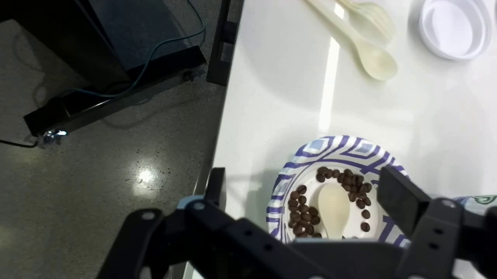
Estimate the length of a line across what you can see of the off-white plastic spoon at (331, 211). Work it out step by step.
Actual size ≈ 3.2 cm
Opposite edges: (319, 211), (349, 211)
Size in the image = 349 − 319 = 30 px
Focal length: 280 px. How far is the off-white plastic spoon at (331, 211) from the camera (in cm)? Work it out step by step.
Distance from the camera = focal length × actual size / size in the image = 280 × 3.2 / 30 = 29.9 cm
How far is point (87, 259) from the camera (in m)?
1.028
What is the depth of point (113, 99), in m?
0.957
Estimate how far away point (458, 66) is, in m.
0.338
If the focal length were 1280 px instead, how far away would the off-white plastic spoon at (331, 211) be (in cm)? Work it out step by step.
Distance from the camera = focal length × actual size / size in the image = 1280 × 3.2 / 30 = 136.5 cm
